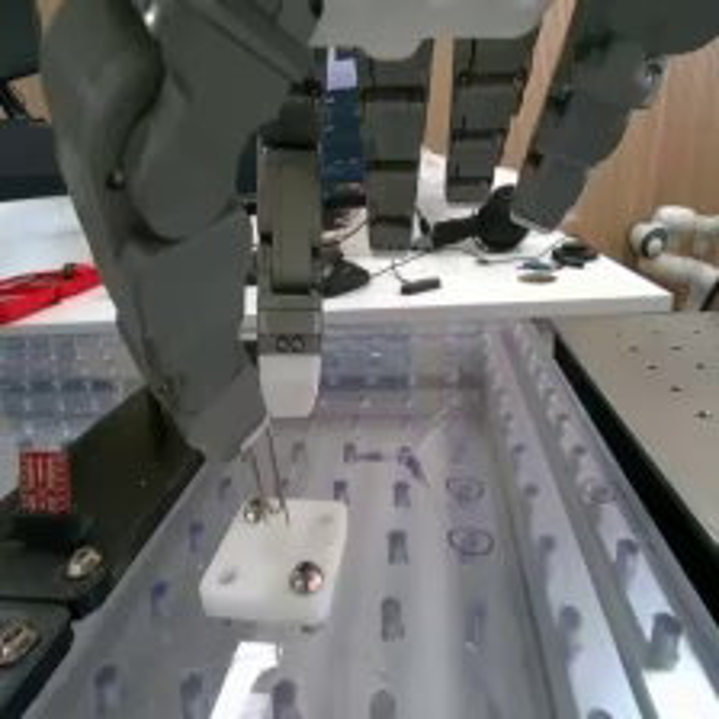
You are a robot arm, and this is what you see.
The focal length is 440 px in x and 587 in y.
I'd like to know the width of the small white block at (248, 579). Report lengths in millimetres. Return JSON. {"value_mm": 39}
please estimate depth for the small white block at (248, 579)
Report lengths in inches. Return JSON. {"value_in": 5.2}
